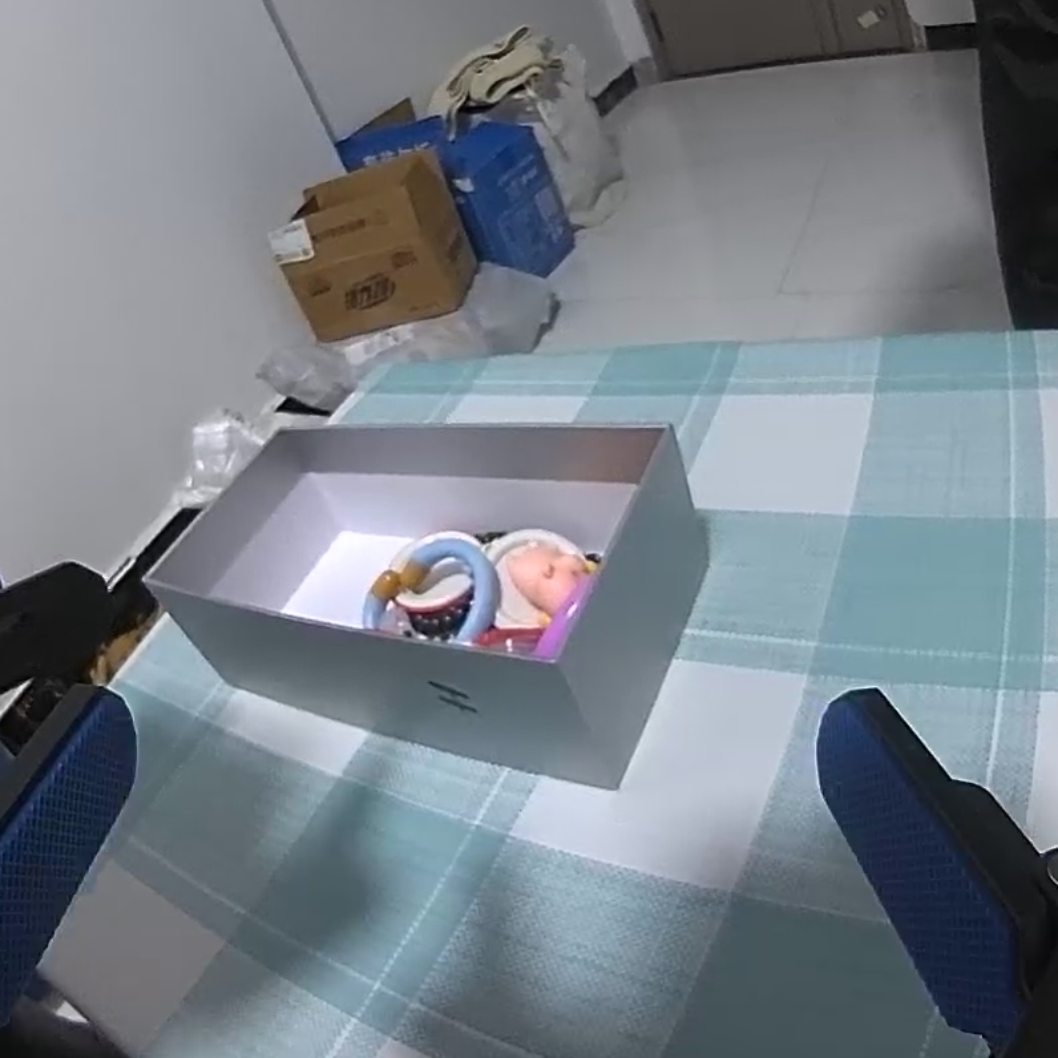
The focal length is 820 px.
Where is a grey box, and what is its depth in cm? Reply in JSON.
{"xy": [299, 527], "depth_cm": 36.0}
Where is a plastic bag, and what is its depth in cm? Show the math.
Position in the image: (507, 310)
Endpoints: (265, 381), (551, 293)
Size in the image = √((551 − 265)² + (381 − 293)²) = 299 px
Physical size ≈ 49.4 cm
Distance = focal length × physical size / size in the image = 820 × 49.4 / 299 = 135.5 cm
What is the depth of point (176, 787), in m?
0.286
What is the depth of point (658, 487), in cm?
24.2
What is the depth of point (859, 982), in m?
0.151
